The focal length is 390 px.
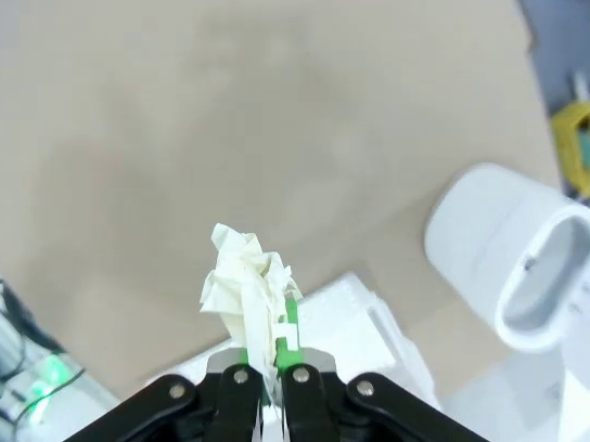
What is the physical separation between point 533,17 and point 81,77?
5.286ft

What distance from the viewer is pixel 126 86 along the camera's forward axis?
11.54 inches

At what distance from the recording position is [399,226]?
38.2 cm

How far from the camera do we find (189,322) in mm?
385

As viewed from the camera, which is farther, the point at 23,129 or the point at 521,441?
the point at 521,441

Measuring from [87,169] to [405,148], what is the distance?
288 millimetres

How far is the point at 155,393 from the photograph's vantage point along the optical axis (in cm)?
8.8

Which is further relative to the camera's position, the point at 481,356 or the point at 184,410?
the point at 481,356

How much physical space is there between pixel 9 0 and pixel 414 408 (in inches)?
15.78

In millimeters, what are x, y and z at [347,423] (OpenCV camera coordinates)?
(14, 52, 92)

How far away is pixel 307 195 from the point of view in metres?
0.354

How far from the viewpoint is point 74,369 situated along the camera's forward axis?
527 mm

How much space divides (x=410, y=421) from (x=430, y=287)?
1.177 feet

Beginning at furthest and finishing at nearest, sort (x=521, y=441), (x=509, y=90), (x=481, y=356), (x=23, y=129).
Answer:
(x=521, y=441), (x=481, y=356), (x=509, y=90), (x=23, y=129)

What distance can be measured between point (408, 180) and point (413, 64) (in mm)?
109

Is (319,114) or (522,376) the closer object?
(319,114)

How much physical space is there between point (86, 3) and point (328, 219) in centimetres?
29.1

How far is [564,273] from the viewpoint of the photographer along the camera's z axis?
0.327 meters

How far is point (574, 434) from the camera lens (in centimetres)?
69.6

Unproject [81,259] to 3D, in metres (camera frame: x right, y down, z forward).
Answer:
(-0.205, 0.038, 0.342)

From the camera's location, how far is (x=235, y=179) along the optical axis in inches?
13.32

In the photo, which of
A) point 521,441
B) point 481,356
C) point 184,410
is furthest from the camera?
point 521,441

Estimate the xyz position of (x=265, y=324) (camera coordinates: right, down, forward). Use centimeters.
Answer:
(-0.9, 3.2, 11.9)
